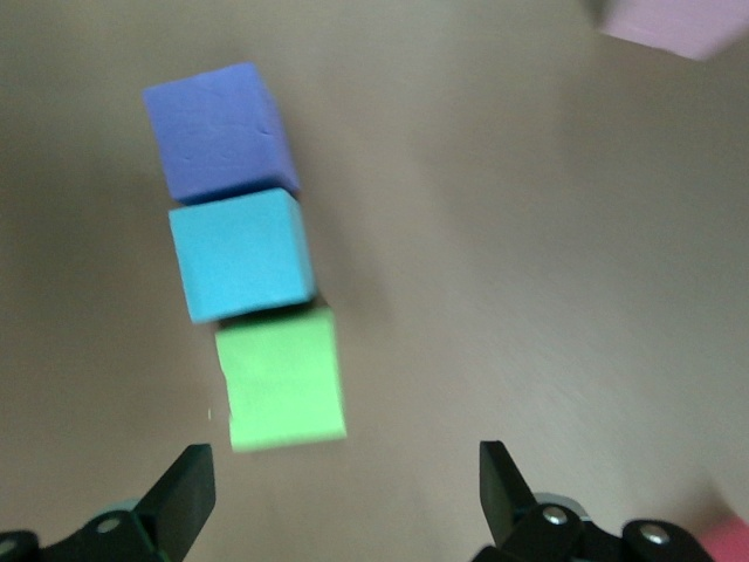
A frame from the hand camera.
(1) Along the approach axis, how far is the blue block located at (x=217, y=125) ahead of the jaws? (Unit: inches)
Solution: 3.5 inches.
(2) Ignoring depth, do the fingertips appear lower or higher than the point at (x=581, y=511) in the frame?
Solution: Higher.
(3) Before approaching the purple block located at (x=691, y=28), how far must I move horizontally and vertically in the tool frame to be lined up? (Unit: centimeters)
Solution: Right by 20.6 centimeters / up by 20.2 centimeters.
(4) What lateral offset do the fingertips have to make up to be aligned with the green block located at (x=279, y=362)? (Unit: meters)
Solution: Left by 0.040 meters.
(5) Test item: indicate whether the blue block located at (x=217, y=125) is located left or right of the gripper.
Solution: Left.
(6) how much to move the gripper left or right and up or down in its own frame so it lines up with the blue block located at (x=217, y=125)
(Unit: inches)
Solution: Left by 2.8 inches / up by 5.2 inches.
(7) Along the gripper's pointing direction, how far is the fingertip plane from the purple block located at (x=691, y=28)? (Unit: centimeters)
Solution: 13.6 centimeters.
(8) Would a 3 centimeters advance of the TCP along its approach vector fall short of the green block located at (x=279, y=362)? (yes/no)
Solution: Yes.
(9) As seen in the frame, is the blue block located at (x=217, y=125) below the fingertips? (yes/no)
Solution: No.
